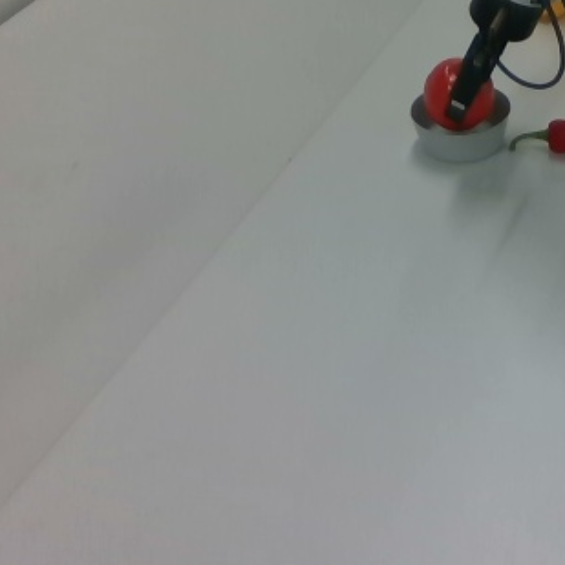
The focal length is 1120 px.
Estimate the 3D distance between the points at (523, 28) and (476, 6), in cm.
5.5
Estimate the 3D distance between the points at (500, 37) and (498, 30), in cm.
0.9
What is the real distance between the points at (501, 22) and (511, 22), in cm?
0.9
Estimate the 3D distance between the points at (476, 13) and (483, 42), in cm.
3.1
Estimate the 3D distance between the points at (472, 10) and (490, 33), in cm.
3.3
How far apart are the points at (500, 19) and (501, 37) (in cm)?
2.3
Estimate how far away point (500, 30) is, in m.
1.156
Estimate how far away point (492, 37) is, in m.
1.163
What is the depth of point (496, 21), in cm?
114.9
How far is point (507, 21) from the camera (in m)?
1.147
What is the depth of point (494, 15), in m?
1.147
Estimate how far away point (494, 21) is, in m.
1.151
